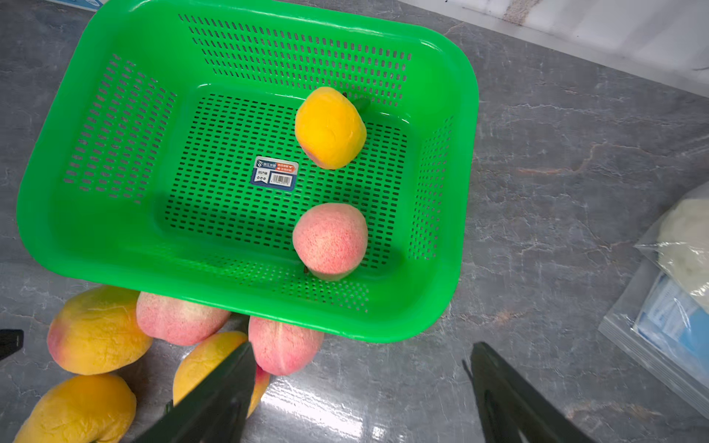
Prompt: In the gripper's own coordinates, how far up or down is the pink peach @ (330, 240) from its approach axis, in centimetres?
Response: 3.1 centimetres down

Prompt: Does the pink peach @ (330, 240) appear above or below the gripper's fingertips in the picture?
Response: above

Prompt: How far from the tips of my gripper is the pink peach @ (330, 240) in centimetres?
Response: 13.7 centimetres

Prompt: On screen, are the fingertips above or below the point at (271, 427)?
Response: above

